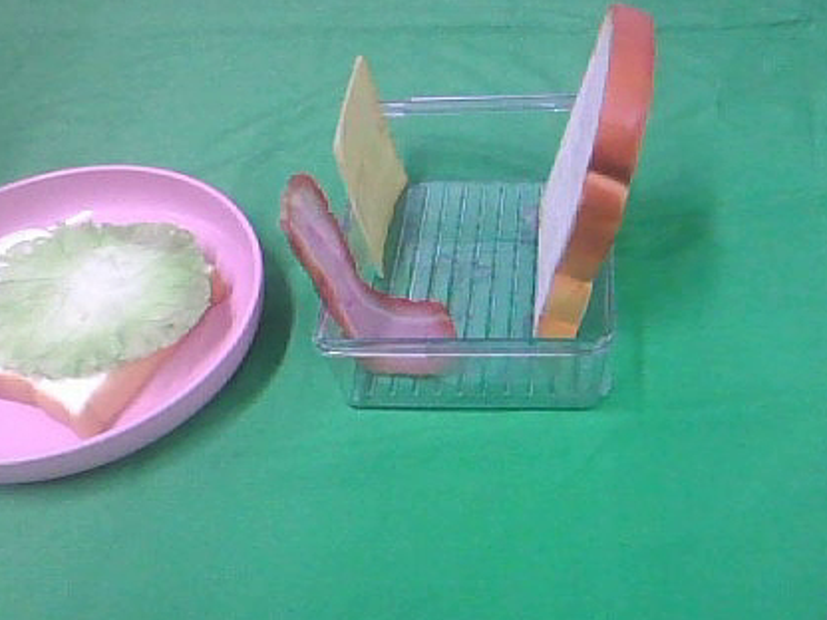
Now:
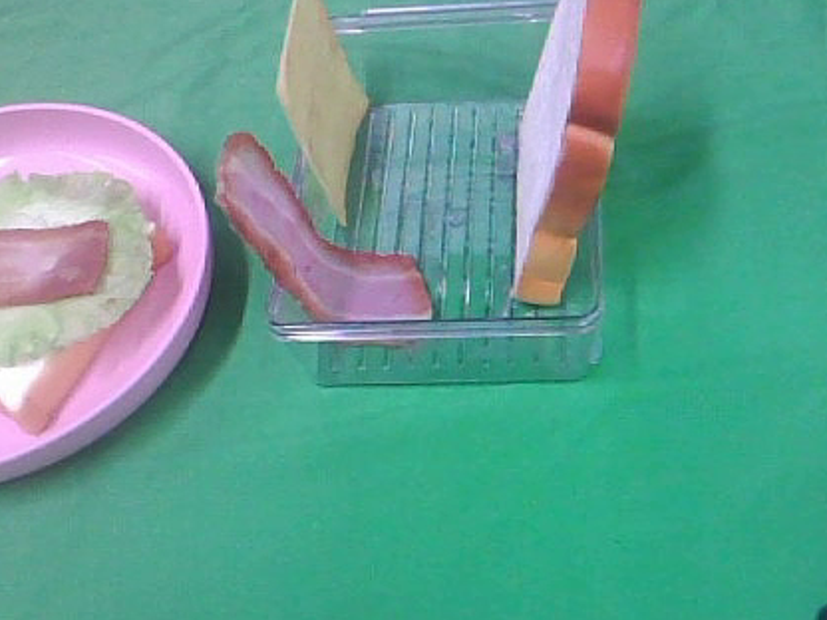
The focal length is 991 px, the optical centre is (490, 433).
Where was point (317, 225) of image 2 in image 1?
[359, 271]
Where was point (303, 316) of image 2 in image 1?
[344, 339]
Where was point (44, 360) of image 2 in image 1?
[106, 373]
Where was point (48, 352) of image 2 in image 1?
[111, 366]
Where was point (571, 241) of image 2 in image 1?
[587, 284]
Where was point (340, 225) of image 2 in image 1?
[378, 276]
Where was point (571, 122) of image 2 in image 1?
[591, 169]
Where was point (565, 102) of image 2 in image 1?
[586, 154]
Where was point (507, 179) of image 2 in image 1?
[529, 244]
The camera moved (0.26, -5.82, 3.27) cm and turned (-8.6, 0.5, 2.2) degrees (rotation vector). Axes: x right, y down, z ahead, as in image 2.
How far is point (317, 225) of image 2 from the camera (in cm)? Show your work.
In image 1: (359, 271)
Lens distortion: small
Without the rotation = (359, 271) rotated by (8.6, -0.5, -2.2) degrees = (336, 119)
Disparity in y = 119 - 225 = -106 px
Pixels from centre = 119 - 433 = -314 px
Depth = (focal length * move down - pixels from centre * move ahead) / disparity = (991 * (-5.82) - (-314) * 3.27) / (-106) = (-5767.62 - (-1026.78)) / (-106) = -4740.84 / (-106) = 44.7 cm
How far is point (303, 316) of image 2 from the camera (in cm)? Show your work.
In image 1: (344, 339)
Lens distortion: small
Without the rotation = (344, 339) rotated by (8.6, -0.5, -2.2) degrees = (325, 191)
Disparity in y = 191 - 316 = -125 px
Pixels from centre = 191 - 433 = -242 px
Depth = (focal length * move down - pixels from centre * move ahead) / disparity = (991 * (-5.82) - (-242) * 3.27) / (-125) = (-5767.62 - (-791.34)) / (-125) = -4976.28 / (-125) = 39.8 cm
